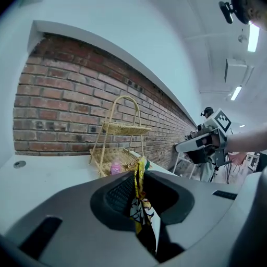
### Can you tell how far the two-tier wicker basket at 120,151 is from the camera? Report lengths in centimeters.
50.3 cm

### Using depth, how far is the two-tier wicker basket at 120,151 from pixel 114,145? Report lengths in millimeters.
133 mm

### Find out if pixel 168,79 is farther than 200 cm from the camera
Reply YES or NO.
NO

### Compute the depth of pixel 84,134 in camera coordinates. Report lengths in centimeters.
45.8 cm

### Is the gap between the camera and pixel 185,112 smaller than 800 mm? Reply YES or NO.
NO

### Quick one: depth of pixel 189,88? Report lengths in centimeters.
126.9 cm

